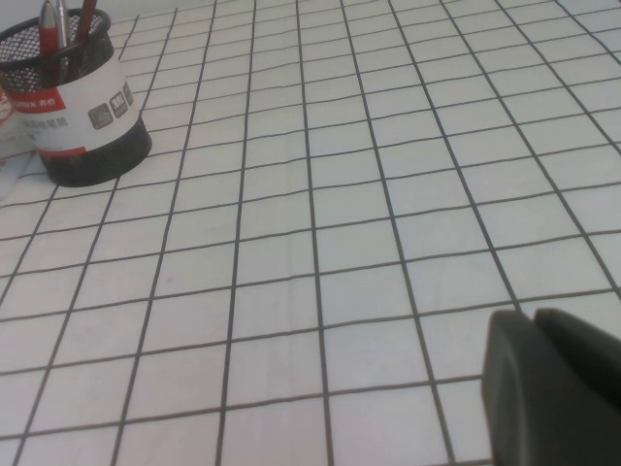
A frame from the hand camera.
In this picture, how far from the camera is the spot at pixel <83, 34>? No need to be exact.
0.41 metres
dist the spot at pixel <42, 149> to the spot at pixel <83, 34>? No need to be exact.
0.09 metres
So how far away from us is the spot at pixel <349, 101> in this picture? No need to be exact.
0.47 metres
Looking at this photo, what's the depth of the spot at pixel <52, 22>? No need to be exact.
0.41 metres
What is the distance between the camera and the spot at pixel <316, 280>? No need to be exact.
0.32 metres
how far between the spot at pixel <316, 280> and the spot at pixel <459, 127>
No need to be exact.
0.17 metres
